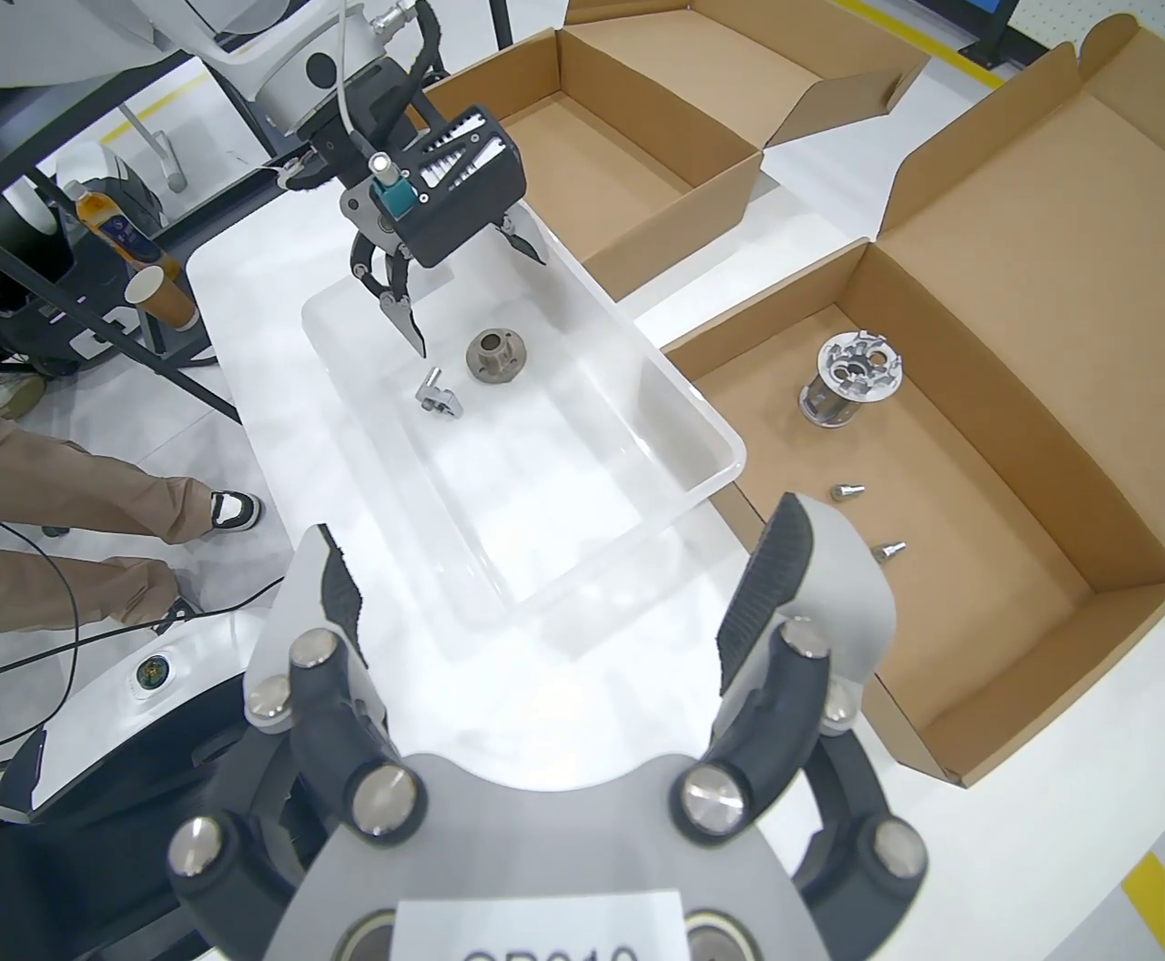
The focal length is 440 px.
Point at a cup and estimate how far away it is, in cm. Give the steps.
Position in the image: (151, 291)
Edge pixels: (134, 275), (188, 328)
Apparent size = √((188 - 134)² + (328 - 275)²) = 76 px
Real size ≈ 12.3 cm
Distance from the camera = focal length · real size / apparent size = 440 · 12.3 / 76 = 71.2 cm
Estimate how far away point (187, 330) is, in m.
0.746
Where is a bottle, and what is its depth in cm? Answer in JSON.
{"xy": [135, 241], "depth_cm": 74.8}
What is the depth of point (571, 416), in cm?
38.2
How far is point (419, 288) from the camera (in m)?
0.382
